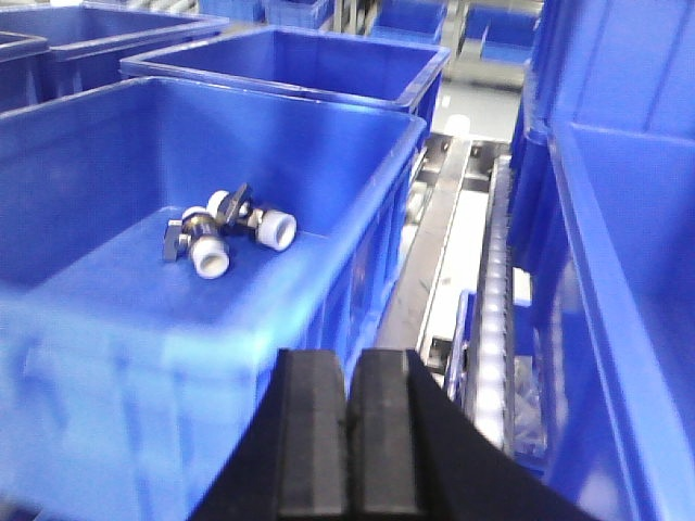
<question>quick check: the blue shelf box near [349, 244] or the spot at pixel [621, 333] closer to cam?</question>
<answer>spot at pixel [621, 333]</answer>
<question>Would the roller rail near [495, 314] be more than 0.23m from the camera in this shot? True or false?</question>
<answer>True</answer>
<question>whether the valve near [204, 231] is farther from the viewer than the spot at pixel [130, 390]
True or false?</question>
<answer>True</answer>
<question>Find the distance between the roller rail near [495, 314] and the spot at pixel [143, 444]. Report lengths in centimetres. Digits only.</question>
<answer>39.2</answer>
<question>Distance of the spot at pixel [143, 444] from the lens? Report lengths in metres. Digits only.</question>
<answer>0.252</answer>
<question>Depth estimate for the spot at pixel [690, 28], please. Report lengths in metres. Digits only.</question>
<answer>0.511</answer>
